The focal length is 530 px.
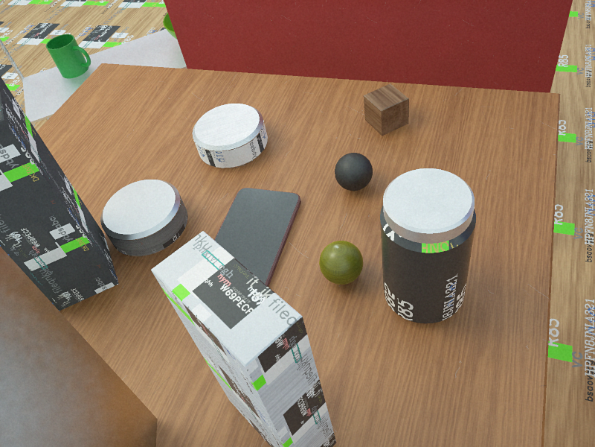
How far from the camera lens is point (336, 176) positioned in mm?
550

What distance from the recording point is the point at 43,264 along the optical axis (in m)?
0.472

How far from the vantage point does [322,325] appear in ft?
1.520

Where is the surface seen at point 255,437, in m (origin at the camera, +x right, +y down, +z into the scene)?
(-0.032, 0.165, 0.408)

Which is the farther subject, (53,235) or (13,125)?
(53,235)

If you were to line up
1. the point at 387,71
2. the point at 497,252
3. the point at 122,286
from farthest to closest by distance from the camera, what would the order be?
the point at 387,71
the point at 122,286
the point at 497,252

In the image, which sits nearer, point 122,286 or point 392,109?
point 122,286

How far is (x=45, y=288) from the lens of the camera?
49.1 cm

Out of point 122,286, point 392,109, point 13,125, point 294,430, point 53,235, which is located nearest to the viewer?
point 294,430

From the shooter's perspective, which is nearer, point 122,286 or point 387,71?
point 122,286

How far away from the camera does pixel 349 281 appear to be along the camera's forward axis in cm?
47.2

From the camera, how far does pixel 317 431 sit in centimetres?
35.7

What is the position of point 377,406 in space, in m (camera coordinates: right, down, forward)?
(0.062, 0.141, 0.410)

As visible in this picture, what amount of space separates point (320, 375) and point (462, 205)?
0.179 m

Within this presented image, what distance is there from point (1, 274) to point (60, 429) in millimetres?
91

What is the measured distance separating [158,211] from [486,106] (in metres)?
0.392

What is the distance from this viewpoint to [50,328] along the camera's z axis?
0.964 ft

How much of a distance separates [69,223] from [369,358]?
279 mm

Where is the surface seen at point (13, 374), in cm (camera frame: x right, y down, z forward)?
(-13.5, 7.2, 25.3)

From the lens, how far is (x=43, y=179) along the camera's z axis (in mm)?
419

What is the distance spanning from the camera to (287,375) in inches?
11.14

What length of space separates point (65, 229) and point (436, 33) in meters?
0.651

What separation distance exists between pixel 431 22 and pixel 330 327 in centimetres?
58.1
